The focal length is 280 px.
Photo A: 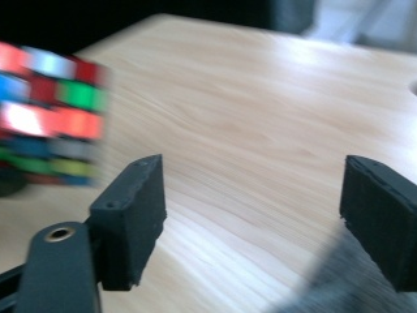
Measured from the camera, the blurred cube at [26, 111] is 169mm away.
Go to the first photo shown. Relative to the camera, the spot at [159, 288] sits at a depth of 206mm.
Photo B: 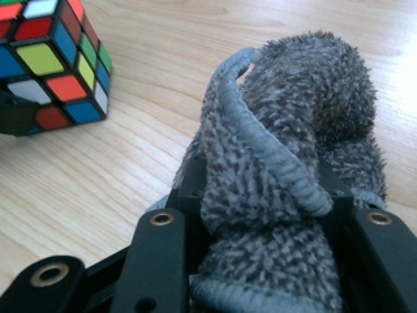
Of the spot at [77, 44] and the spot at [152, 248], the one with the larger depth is the spot at [77, 44].
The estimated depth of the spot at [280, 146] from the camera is 70mm.
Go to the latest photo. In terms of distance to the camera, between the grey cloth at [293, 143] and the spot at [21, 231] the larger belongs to the spot at [21, 231].
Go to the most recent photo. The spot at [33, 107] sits 157mm from the camera.
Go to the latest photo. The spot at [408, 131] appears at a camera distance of 141mm.
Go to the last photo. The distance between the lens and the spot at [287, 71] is 86mm.
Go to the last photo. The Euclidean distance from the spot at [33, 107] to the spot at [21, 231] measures 64mm.
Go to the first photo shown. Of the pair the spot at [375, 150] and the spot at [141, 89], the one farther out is the spot at [141, 89].
